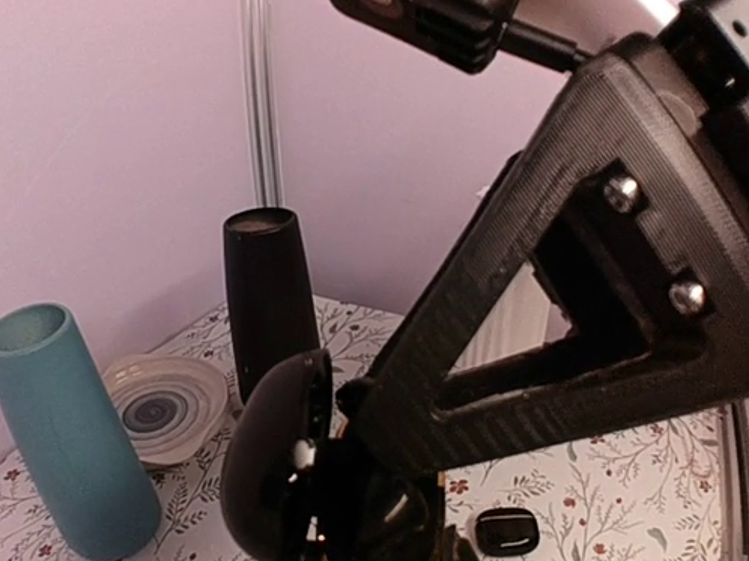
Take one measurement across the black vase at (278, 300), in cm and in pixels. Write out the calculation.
Actual span ≈ 8.3 cm
Edges: (229, 308), (312, 295)
Span in the image = √((312 − 229)² + (308 − 295)²) = 84 px
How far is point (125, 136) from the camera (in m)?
0.554
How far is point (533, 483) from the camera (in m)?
0.448
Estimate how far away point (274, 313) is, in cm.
47.9
